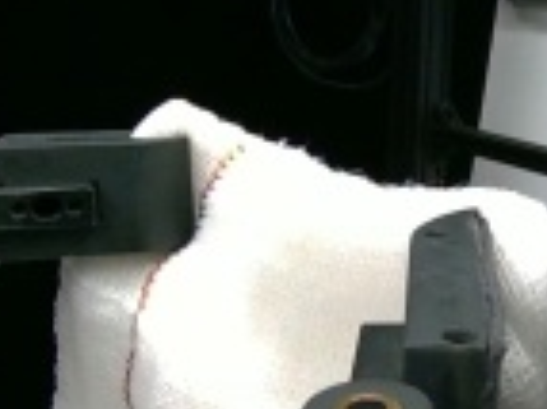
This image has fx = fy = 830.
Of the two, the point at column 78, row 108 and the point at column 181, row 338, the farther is the point at column 78, row 108.
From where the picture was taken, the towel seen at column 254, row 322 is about 16.8 centimeters away.
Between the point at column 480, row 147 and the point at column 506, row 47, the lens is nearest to the point at column 480, row 147.
